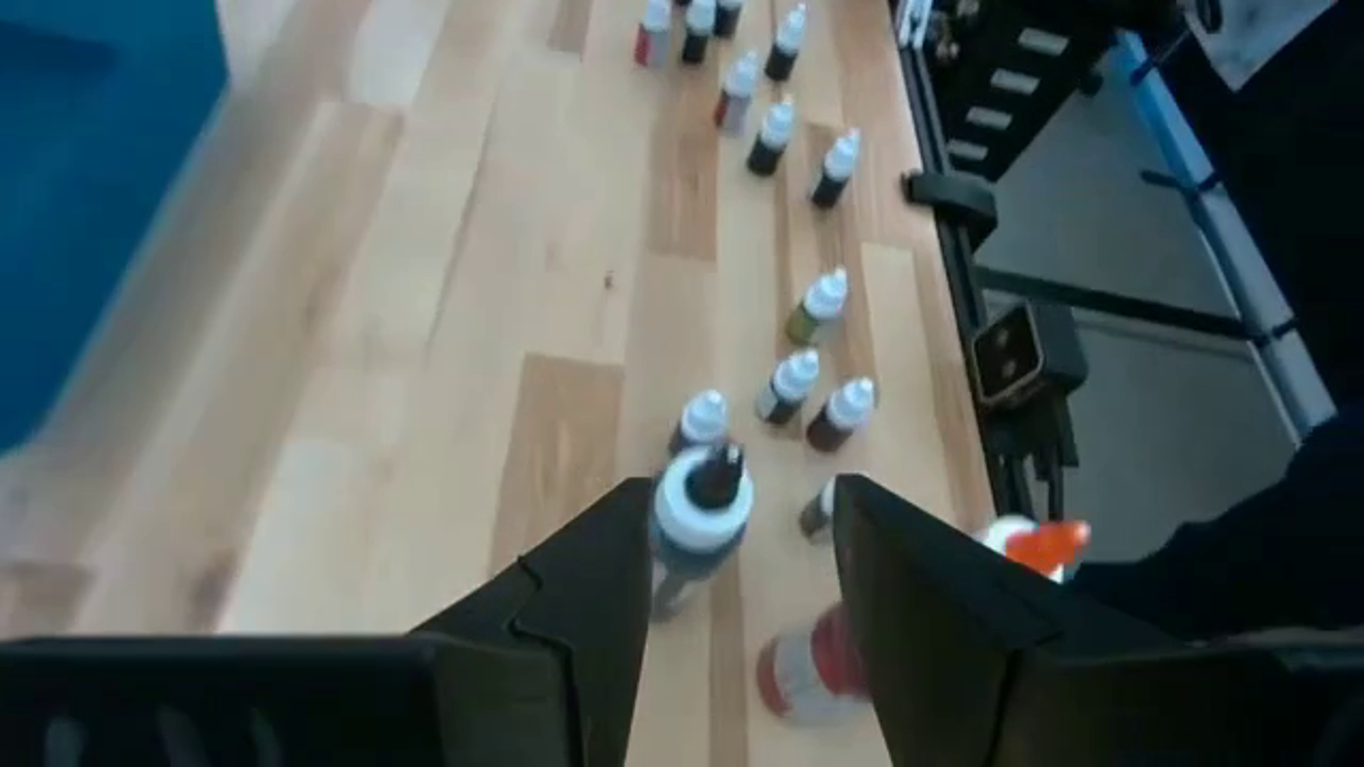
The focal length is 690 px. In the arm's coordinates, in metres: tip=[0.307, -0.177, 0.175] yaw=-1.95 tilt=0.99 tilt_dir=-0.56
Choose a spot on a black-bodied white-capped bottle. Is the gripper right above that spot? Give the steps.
Black-bodied white-capped bottle: at (697, 523)
Going straight down, the gripper lands at: (584, 716)
Gap right in the image ≈ 0.015 m
Gap up in the image ≈ 0.035 m
Image right, in the arm's axes = (cos(yaw), sin(yaw)) = (cos(-1.95), sin(-1.95)) = (-0.370, -0.929)
Image up, in the arm's axes = (-sin(yaw), cos(yaw)) = (0.929, -0.370)
Move = gap right * image right + gap up * image up = 0.015 * (-0.370, -0.929) + 0.035 * (0.929, -0.370) = (0.027, -0.027) m
New position = tip + move = (0.307, -0.177) + (0.027, -0.027) = (0.334, -0.204) m
Length of the move = sqrt(0.027^2 + (-0.027)^2) = 0.038 m
Lined up (within 0.02 m)? 0.038 >= 0.02, so no
